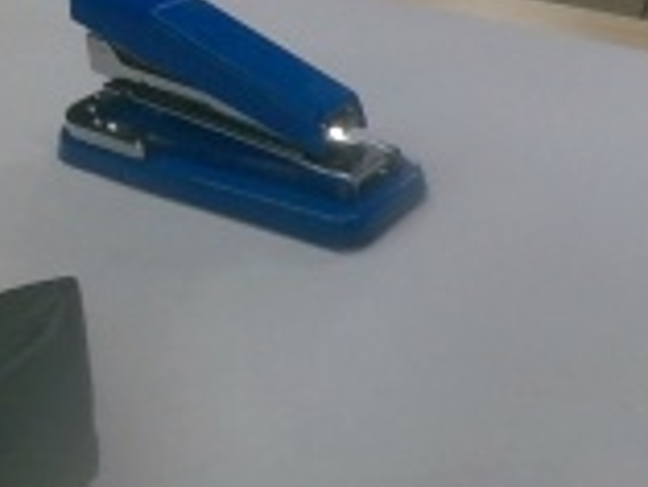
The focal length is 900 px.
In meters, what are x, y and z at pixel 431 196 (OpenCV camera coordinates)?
(0.037, -0.016, 0.305)

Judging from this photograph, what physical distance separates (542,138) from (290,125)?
105 millimetres

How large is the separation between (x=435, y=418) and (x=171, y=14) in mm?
166

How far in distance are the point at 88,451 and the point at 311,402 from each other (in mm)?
134

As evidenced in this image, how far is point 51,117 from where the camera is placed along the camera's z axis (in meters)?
0.372

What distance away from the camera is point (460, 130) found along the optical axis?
1.132ft

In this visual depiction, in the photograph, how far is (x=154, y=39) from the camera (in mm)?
304

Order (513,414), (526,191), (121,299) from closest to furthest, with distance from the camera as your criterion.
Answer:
1. (513,414)
2. (121,299)
3. (526,191)

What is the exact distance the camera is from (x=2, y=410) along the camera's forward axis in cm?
7.8

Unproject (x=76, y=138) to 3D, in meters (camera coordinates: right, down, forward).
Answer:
(-0.087, -0.037, 0.332)

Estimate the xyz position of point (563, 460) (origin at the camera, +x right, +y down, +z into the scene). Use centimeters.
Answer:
(5.6, 5.0, 20.2)

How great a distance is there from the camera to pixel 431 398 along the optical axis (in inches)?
8.74

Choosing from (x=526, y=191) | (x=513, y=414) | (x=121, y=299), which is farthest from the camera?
(x=526, y=191)

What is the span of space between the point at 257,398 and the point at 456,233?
0.092 meters

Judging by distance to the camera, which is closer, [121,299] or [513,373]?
[513,373]

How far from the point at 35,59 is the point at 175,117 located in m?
0.138

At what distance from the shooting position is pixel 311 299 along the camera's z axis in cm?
26.0

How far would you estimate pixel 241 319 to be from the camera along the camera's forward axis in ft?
0.832

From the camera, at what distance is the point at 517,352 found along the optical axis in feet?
0.768

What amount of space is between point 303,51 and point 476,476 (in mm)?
265

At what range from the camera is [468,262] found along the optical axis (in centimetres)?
27.1

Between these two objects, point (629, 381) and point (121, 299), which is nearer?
point (629, 381)
